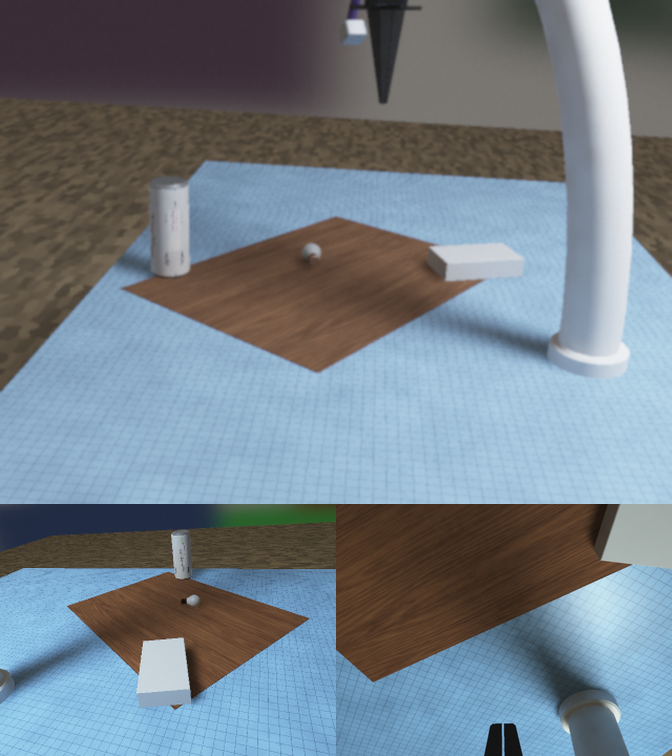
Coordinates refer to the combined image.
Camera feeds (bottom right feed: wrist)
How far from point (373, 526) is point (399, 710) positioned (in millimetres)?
284

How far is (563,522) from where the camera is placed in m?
0.321

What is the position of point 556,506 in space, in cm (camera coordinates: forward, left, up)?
(31.2, -5.1, 12.1)

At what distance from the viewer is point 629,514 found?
0.289 meters

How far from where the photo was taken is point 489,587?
0.363 meters

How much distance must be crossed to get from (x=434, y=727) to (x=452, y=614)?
0.738 ft

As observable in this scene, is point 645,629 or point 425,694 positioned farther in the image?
point 425,694

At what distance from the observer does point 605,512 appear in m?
0.316

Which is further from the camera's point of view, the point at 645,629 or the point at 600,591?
the point at 645,629

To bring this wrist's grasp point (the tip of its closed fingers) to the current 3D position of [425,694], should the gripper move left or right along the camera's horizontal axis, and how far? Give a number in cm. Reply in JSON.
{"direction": "left", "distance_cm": 11.5}

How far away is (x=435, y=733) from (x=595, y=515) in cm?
40.3

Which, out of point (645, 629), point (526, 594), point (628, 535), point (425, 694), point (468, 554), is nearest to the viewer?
point (628, 535)

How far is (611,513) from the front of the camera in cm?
29.9

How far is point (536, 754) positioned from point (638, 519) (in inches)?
16.83

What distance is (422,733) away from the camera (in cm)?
52.2

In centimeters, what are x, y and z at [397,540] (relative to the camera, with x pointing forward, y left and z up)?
(32.8, 11.0, 9.2)

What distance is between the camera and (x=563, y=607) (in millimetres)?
383

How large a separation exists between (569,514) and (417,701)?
1.098 feet

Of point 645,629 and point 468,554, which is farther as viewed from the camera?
point 645,629

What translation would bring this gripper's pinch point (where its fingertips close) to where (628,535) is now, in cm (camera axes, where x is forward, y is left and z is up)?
(18.8, -11.7, 12.4)

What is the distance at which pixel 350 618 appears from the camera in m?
0.384

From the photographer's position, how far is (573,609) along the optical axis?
38.5 cm

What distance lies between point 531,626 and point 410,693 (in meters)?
0.208

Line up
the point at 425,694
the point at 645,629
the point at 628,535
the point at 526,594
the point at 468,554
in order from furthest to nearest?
the point at 425,694, the point at 645,629, the point at 526,594, the point at 468,554, the point at 628,535

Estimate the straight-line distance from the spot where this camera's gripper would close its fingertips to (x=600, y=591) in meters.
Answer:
0.293

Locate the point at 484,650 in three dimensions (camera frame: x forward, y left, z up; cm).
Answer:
(42.0, 2.5, -2.7)
